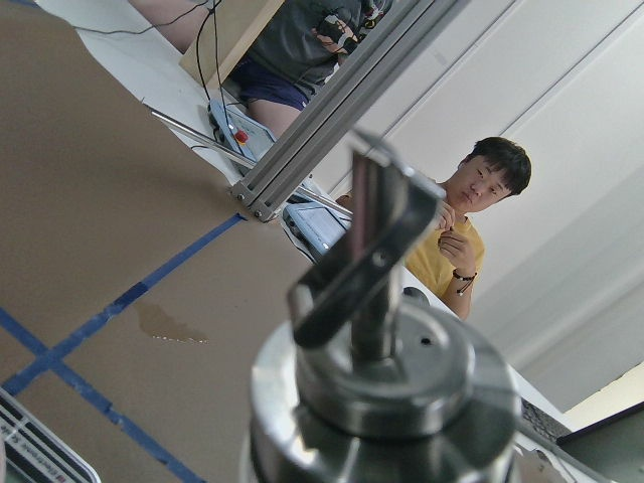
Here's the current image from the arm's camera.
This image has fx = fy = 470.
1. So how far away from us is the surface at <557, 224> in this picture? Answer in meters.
2.459
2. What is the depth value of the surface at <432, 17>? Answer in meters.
0.528
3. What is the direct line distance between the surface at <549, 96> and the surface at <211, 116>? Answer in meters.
1.851
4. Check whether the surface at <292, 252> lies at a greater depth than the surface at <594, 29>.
no
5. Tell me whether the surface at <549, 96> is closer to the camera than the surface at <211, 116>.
no
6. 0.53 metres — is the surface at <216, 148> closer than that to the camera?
no
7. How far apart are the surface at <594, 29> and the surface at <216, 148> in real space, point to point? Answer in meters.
2.075
